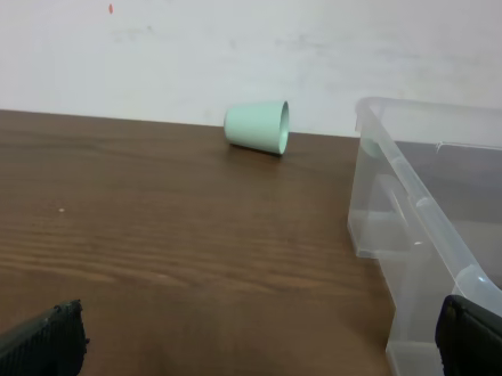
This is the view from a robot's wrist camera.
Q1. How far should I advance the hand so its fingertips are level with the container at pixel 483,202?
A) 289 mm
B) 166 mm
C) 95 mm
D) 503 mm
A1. A)

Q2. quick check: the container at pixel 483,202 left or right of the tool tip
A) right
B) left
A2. A)

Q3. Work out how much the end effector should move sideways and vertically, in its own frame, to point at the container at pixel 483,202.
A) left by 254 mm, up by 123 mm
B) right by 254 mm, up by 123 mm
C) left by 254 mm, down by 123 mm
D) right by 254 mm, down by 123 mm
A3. D)

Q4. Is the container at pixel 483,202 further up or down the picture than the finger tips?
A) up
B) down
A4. A)

